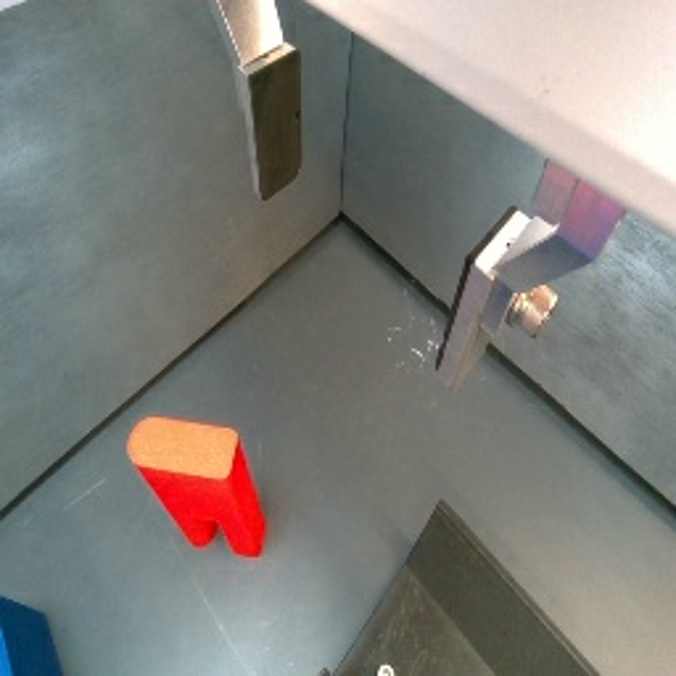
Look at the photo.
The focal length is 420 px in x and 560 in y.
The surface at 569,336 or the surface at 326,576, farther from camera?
The surface at 569,336.
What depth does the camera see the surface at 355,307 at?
Roughly 14.4 in.
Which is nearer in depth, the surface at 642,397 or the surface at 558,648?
The surface at 558,648.
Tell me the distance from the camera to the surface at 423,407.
Roughly 12.6 in.
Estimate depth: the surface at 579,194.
Roughly 3.2 in.
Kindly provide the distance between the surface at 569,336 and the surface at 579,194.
Roughly 10.2 in.
